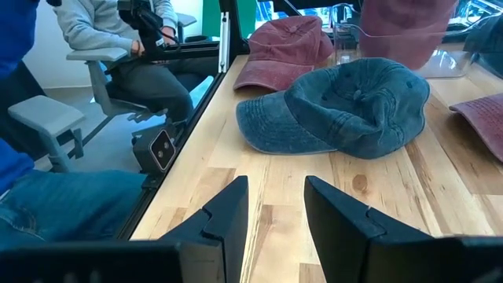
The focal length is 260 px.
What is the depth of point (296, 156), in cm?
34.9
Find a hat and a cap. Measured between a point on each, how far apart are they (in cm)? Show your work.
Hat: at (350, 125), depth ≈ 30.6 cm
Cap: at (402, 23), depth ≈ 42.4 cm
Gap in the image plane ≈ 22.3 cm
Depth gap = 42.4 - 30.6 = 11.8 cm
Distance = √(gap in the image plane² + depth gap²) = √(22.3² + 11.8²) = 25.2 cm
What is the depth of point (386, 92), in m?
0.31
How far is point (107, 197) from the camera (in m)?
0.61
